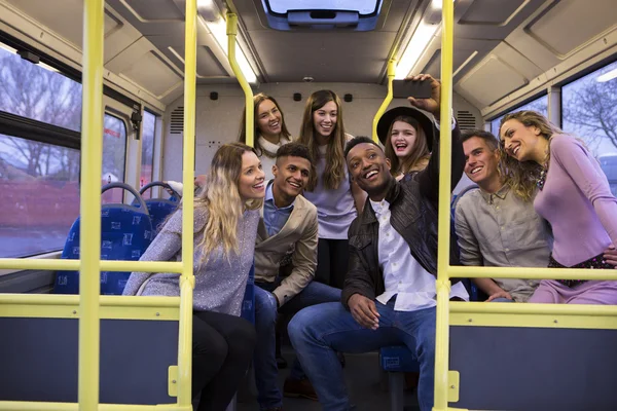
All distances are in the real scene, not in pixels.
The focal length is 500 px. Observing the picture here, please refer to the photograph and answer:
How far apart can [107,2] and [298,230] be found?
7.79ft

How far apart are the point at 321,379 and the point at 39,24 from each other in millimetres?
2944

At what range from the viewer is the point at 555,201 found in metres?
2.09

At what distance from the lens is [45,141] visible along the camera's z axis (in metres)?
3.54

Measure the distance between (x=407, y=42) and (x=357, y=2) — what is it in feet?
4.51

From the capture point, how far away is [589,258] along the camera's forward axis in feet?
6.64

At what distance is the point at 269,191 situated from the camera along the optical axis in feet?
9.55

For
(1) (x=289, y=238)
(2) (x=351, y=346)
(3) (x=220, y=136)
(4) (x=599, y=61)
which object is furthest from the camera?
(3) (x=220, y=136)

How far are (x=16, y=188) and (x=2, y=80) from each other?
27.3 inches

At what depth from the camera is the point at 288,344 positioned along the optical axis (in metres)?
3.67

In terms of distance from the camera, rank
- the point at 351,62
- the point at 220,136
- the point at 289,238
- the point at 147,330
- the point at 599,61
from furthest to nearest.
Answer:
the point at 220,136
the point at 351,62
the point at 599,61
the point at 289,238
the point at 147,330

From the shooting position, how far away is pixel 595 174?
1.90m

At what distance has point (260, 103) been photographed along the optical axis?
125 inches

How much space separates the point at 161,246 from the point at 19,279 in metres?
1.38

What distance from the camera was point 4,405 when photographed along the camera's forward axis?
1643 millimetres

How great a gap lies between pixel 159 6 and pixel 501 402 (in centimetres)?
360

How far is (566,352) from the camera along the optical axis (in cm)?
172

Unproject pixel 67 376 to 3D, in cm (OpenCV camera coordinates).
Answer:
(-84, 60, 175)

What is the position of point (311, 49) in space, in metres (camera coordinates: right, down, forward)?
(0.02, -1.39, 4.48)

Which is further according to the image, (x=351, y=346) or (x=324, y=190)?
(x=324, y=190)

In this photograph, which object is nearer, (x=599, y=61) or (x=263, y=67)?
(x=599, y=61)

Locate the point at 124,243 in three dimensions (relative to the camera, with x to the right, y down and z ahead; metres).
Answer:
(-1.14, 0.23, 3.12)

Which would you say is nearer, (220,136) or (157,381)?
(157,381)
